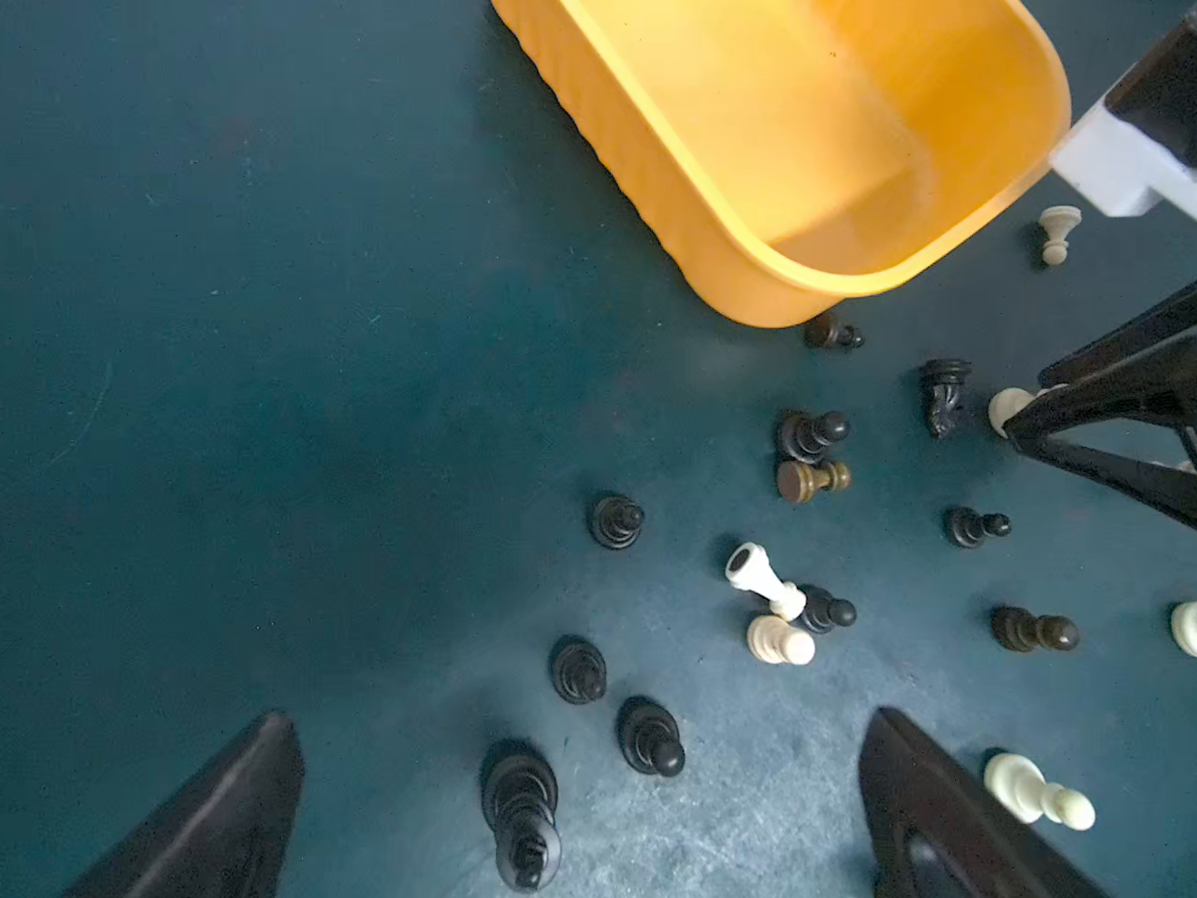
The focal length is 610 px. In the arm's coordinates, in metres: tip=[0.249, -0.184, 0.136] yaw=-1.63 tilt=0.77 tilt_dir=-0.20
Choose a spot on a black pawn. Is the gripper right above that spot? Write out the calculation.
Black pawn: pixel (617, 516)
Going straight down, the gripper lands at: (527, 674)
Gap right in the picture ≈ 0.028 m
Gap up in the picture ≈ 0.050 m
Picture right, in the arm's axes = (cos(yaw), sin(yaw)) = (cos(-1.63), sin(-1.63)) = (-0.059, -0.998)
Picture up, in the arm's axes = (-sin(yaw), cos(yaw)) = (0.998, -0.059)
Move = gap right × picture right + gap up × picture up = 0.028 × (-0.059, -0.998) + 0.050 × (0.998, -0.059) = (0.048, -0.031) m
New position = tip + move = (0.249, -0.184) + (0.048, -0.031) = (0.297, -0.215) m
Distance to move = √(0.048² + (-0.031)²) = 0.057 m
Lined up (within 0.02 m)? 0.057 ≥ 0.02, so no
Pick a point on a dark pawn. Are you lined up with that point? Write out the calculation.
Dark pawn: pixel (647, 728)
Going straight down, the gripper lands at: (527, 674)
Gap right in the picture ≈ 0.040 m
Gap up in the picture ≈ -0.015 m
Picture right, in the arm's axes = (cos(yaw), sin(yaw)) = (cos(-1.63), sin(-1.63)) = (-0.059, -0.998)
Picture up, in the arm's axes = (-sin(yaw), cos(yaw)) = (0.998, -0.059)
Move = gap right × picture right + gap up × picture up = 0.040 × (-0.059, -0.998) + (-0.015) × (0.998, -0.059) = (-0.017, -0.039) m
New position = tip + move = (0.249, -0.184) + (-0.017, -0.039) = (0.232, -0.223) m
Distance to move = √((-0.017)² + (-0.039)²) = 0.043 m
Lined up (within 0.02 m)? 0.043 ≥ 0.02, so no
